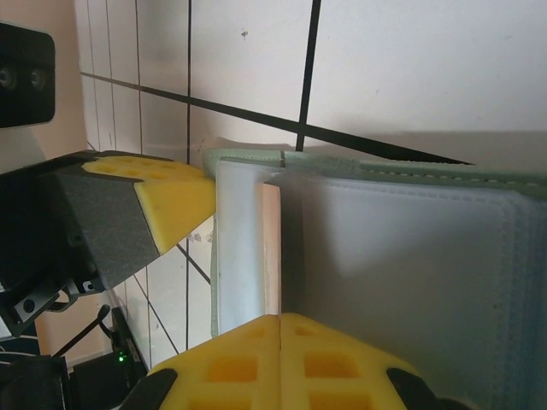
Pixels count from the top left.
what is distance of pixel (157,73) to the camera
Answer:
Around 8.9 inches
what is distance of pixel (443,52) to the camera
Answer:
Around 2.9 inches
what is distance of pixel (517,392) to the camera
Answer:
Around 2.5 inches
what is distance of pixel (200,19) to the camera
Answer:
Around 6.6 inches
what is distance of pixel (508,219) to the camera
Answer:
Around 2.4 inches
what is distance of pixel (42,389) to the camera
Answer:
Around 13.6 inches
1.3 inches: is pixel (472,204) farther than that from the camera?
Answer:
Yes
